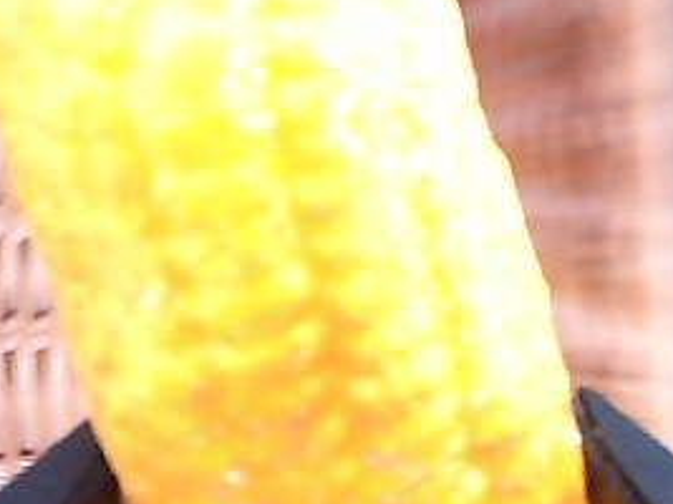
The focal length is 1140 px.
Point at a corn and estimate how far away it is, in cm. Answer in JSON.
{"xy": [215, 28], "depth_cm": 8.3}
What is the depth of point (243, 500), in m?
0.09
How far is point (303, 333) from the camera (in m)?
0.09
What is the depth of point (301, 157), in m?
0.09
